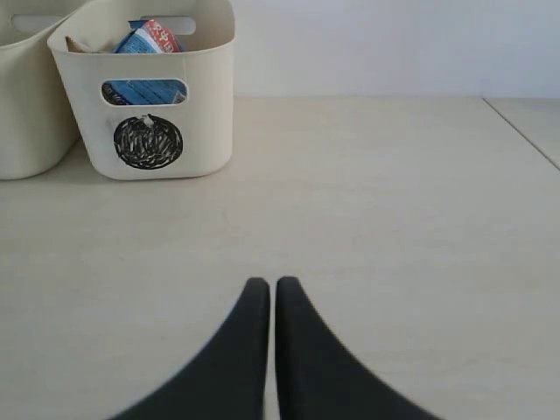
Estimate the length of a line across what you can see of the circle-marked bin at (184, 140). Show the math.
Real span ≈ 15.8 cm
Edges: (66, 90), (233, 90)
Apparent span = 233 − 66 = 167 px
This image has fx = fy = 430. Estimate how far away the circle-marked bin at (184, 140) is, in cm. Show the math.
Depth = focal length × real span ÷ apparent span = 430 × 15.8 ÷ 167 = 40.7 cm
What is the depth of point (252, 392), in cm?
6.6
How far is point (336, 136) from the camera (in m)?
0.568
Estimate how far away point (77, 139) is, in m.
0.540
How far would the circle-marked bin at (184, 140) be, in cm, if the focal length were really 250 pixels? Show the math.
Depth = focal length × real span ÷ apparent span = 250 × 15.8 ÷ 167 = 23.7 cm
